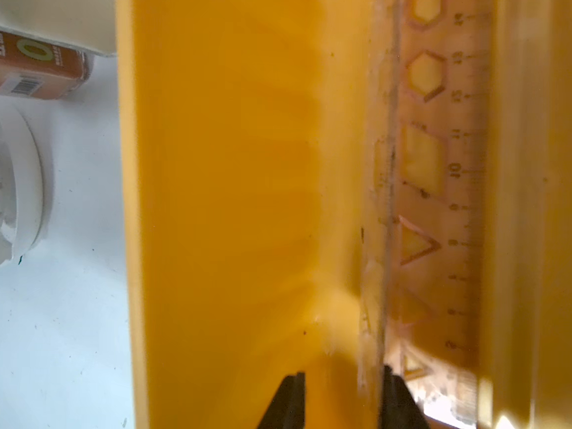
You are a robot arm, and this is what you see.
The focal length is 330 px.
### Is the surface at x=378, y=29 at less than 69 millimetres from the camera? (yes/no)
No.

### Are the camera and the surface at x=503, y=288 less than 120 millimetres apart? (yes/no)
Yes.

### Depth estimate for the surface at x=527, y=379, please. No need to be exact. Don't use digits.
Eighty-seven millimetres.

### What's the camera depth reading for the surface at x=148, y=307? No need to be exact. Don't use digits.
Seventy-seven millimetres.

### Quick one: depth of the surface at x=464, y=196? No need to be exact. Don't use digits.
Ninety-one millimetres.

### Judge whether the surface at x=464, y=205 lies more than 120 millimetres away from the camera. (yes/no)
No.

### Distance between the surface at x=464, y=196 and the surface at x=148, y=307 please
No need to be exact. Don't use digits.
Eighty-five millimetres.

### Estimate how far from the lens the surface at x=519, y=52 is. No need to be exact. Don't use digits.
Seventy-eight millimetres.

